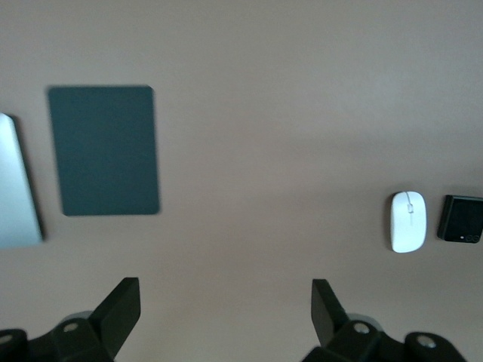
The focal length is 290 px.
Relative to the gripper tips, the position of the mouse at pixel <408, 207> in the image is higher.
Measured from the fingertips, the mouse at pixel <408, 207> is 43.9 cm away.
